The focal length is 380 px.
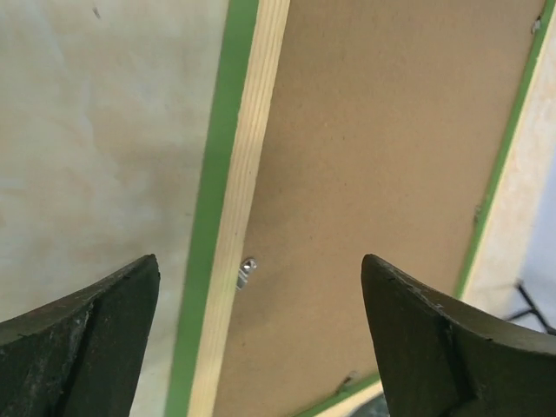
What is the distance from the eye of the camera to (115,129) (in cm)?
13.5

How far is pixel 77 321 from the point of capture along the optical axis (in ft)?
0.271

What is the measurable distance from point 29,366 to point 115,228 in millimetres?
85

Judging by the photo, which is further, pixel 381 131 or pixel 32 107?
pixel 381 131

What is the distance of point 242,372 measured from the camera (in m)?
0.203

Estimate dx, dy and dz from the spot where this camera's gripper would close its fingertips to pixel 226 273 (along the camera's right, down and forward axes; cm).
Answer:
(-1.7, 0.9, 2.6)

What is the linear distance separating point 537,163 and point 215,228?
0.517 m

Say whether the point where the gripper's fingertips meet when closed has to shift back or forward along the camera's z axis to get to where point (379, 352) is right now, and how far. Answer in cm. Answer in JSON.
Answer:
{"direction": "back", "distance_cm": 2.3}

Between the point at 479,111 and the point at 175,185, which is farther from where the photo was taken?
the point at 479,111

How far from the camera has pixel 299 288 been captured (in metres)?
0.216

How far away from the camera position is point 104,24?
12.4 centimetres

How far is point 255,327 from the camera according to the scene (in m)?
0.200

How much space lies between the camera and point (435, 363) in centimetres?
8.5

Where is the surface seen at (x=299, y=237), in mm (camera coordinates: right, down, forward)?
(11, 16, 203)

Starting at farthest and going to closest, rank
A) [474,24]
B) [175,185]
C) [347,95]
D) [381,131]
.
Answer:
[474,24], [381,131], [347,95], [175,185]

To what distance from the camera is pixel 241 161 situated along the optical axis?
16.2 cm

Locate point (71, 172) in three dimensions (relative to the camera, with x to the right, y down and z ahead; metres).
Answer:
(-0.072, -0.013, 0.129)

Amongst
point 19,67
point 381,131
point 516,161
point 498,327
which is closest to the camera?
point 498,327

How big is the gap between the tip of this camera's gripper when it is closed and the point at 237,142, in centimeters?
5.1

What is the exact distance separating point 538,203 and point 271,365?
1.785ft

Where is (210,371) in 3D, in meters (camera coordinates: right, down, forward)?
(-0.033, 0.081, 0.185)

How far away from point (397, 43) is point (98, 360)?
217 millimetres

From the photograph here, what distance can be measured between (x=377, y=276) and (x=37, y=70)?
12.8 cm

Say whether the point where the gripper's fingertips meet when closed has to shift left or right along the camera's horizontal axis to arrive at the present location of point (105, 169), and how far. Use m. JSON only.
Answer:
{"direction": "left", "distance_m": 0.056}

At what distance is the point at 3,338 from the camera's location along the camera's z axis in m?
0.069

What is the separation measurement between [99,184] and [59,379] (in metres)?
0.078

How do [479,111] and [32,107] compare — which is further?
[479,111]
